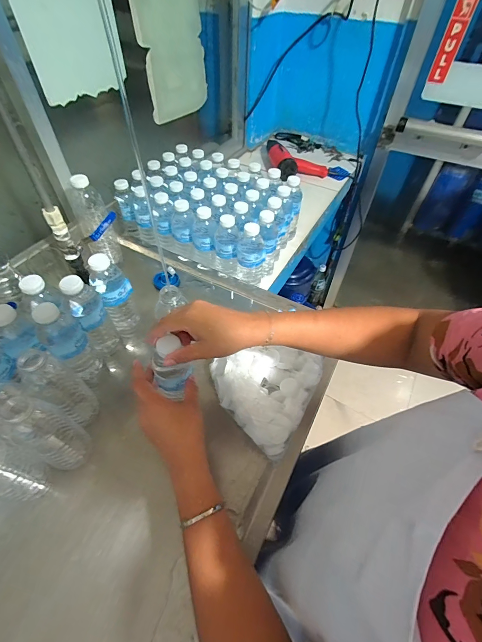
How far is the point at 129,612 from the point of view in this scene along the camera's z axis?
369mm

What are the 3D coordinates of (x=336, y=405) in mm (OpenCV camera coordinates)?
(450, 400, 1437)

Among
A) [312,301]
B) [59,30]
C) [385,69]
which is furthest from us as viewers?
[312,301]

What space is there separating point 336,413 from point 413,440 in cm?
123.8

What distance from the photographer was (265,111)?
1236 millimetres

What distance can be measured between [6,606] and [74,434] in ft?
0.679

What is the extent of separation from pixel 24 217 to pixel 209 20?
2.915 ft

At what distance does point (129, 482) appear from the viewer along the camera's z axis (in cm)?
47.2

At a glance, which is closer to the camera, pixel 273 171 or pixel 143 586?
pixel 143 586

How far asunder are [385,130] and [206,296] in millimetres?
885

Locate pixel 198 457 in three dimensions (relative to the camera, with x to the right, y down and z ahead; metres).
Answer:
(-0.050, 0.163, 0.365)

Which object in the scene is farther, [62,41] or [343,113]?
[343,113]

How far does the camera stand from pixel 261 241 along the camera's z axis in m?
0.659

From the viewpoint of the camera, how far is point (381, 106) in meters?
1.037

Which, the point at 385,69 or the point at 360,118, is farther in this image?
the point at 360,118

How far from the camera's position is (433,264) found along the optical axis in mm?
2130

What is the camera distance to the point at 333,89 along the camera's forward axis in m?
1.092

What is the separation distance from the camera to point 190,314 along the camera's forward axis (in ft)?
1.212

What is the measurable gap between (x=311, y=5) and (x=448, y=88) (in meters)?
0.510

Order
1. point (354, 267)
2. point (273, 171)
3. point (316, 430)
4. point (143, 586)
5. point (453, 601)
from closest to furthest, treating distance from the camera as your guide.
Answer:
point (453, 601), point (143, 586), point (273, 171), point (316, 430), point (354, 267)

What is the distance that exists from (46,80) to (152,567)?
2.648 ft

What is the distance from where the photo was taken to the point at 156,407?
37.8 cm

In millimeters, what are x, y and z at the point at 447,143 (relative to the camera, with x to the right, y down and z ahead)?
(672, -577, 976)
